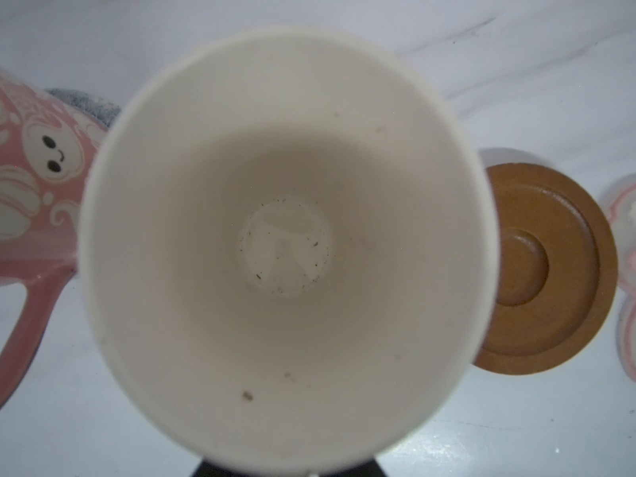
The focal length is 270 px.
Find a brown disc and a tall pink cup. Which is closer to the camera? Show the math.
Brown disc: pixel (558, 275), depth ≈ 15.0 cm
Tall pink cup: pixel (4, 146), depth ≈ 8.2 cm
Compare the depths: 8.2 < 15.0
Closer to the camera: tall pink cup
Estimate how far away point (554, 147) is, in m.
0.16
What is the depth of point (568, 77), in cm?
15.7
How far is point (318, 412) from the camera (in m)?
0.07
